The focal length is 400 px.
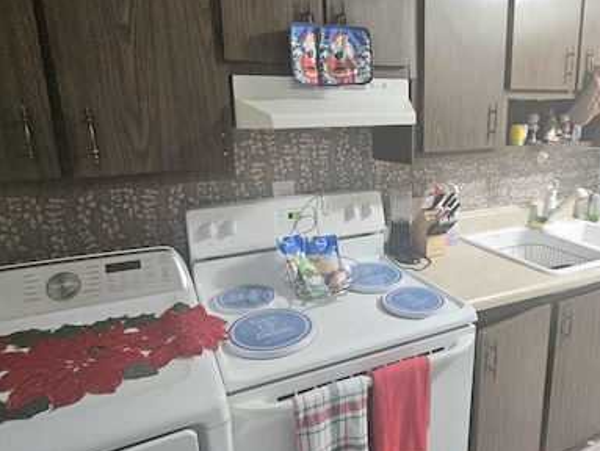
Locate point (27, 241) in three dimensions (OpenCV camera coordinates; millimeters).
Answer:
(-849, 50, 1405)

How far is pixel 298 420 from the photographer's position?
99 cm

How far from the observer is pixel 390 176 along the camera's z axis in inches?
69.9

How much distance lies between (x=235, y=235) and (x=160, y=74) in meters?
0.58

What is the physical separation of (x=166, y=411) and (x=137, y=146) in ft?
2.24

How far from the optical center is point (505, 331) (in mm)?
1272

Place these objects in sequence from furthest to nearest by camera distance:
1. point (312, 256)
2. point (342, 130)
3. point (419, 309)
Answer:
1. point (342, 130)
2. point (312, 256)
3. point (419, 309)

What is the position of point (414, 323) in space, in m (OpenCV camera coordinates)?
(0.34, 0.28, 1.12)

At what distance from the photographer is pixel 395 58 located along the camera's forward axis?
1.32 metres

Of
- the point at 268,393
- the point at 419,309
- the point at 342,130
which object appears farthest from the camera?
the point at 342,130

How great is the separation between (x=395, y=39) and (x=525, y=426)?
58.7 inches

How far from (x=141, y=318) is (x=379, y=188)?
1.08 metres

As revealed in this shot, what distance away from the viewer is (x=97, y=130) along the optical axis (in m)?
1.11

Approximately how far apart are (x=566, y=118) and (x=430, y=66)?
91 cm

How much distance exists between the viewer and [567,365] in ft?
4.75

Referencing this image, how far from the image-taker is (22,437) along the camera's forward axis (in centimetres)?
77

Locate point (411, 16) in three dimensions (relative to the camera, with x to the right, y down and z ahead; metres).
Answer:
(0.39, -0.71, 1.32)

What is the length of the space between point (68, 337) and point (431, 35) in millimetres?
1430

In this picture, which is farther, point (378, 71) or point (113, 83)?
point (378, 71)

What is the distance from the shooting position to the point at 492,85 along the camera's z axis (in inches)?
58.4

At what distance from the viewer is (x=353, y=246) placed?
5.28ft

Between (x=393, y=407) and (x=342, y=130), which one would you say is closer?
(x=393, y=407)

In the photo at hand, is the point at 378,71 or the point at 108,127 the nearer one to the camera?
the point at 108,127
